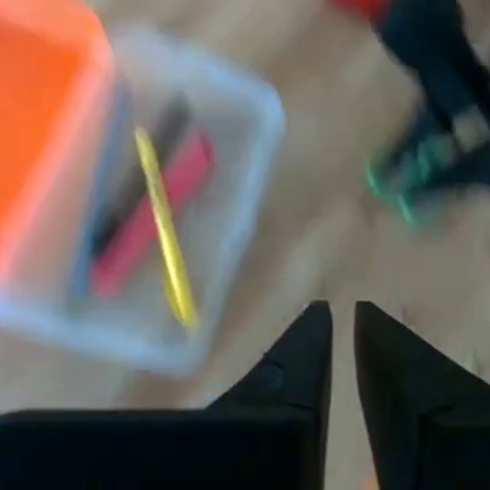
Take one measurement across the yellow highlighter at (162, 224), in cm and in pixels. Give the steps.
True size ~ 15.9 cm
Endpoints: (138, 126), (188, 330)
Size in pixels = sqrt((188 - 138)**2 + (330 - 126)**2) = 210 px
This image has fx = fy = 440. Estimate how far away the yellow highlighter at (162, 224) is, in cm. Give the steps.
Depth = focal length * true size / size in pixels = 440 * 15.9 / 210 = 33.3 cm
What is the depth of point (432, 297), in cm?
37.9
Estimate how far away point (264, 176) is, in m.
0.358
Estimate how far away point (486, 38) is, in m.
0.448
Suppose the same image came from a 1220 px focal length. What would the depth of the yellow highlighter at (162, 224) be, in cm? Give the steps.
Depth = focal length * true size / size in pixels = 1220 * 15.9 / 210 = 92.4 cm
